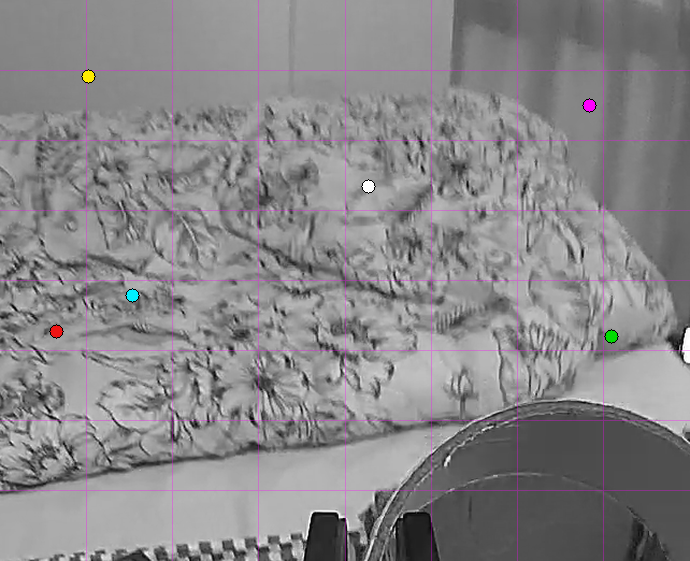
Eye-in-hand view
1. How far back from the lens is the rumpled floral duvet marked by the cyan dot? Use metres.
0.765
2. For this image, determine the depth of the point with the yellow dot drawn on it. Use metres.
1.186
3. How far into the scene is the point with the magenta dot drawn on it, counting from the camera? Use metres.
1.510
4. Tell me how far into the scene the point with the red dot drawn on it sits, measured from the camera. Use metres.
0.693
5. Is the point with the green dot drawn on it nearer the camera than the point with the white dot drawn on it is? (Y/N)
Y
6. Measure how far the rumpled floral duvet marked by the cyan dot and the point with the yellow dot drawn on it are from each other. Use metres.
0.643
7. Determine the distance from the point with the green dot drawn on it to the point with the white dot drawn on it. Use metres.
0.348
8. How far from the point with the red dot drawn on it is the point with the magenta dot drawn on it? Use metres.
1.320
